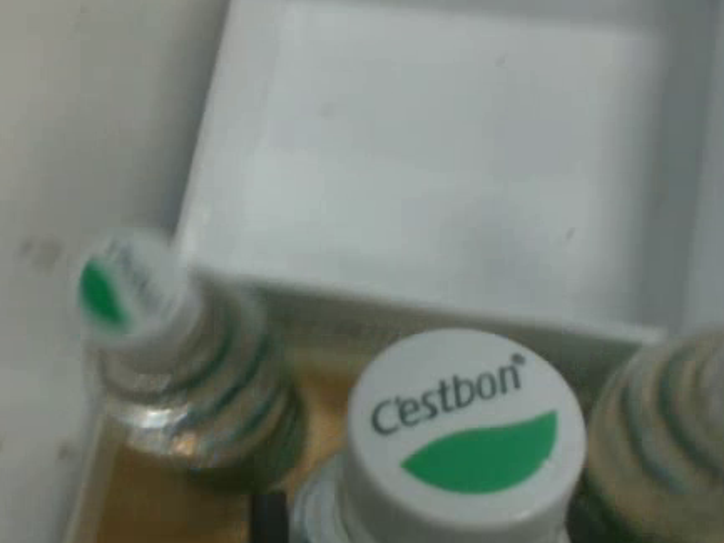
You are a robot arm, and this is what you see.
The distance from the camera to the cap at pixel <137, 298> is 10in.
